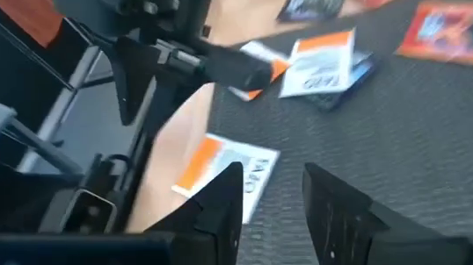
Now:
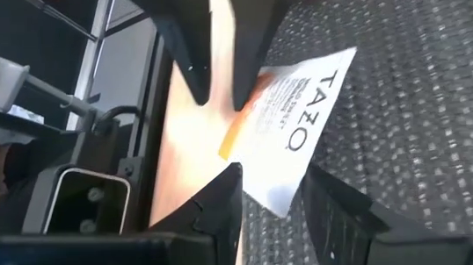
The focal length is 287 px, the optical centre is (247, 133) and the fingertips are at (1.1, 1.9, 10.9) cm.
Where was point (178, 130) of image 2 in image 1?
[155, 175]
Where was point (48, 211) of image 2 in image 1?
[63, 218]
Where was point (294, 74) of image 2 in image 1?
[238, 149]
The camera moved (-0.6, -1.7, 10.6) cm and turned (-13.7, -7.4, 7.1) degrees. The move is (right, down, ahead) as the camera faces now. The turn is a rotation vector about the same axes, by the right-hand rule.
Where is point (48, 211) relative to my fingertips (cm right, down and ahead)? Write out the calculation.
In image 1: (63, 218)
Lens distortion: small
Without the rotation = (63, 218) rotated by (13.7, 7.4, -7.1) degrees = (125, 161)
Parallax in x = 125 − 48 = 77 px
Pixels from centre = 125 − 247 = -122 px
Depth = (focal length × move right − pixels from centre × move ahead) ÷ parallax = (287 × (-0.6) − (-122) × 10.6) ÷ 77 = (-172.2 − (-1293.2)) ÷ 77 = 1121 ÷ 77 = 14.6 cm
Right of the camera ≈ -10.3 cm
Down from the camera ≈ 4.0 cm
From the fingertips = (right, down, depth) − fingertips = (-10.3, 4.0, 14.6) − (1.1, 1.9, 10.9) = (-11.4, 2.1, 3.7) cm
If I closed now, would that point be between the fingertips? no
